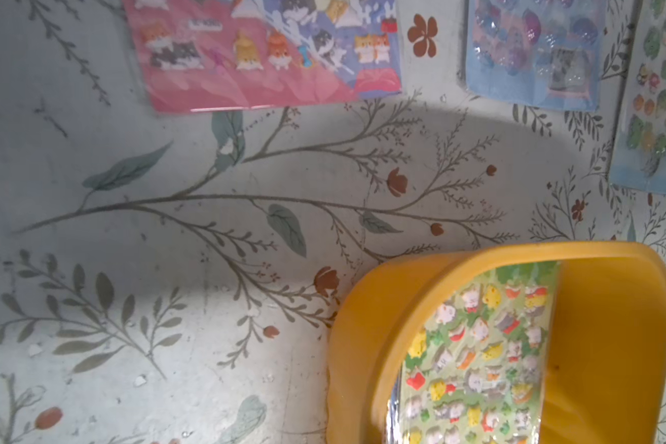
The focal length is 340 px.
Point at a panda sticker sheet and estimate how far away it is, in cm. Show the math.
Position in the image: (243, 38)
Edges: (133, 42), (397, 30)
Size in the image = sqrt((397 - 133)^2 + (42 - 30)^2) = 264 px
Real size ≈ 9.6 cm
Depth = focal length * real size / size in the image = 340 * 9.6 / 264 = 12.4 cm
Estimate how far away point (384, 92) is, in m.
0.142
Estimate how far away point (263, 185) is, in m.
0.130
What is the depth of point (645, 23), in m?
0.216
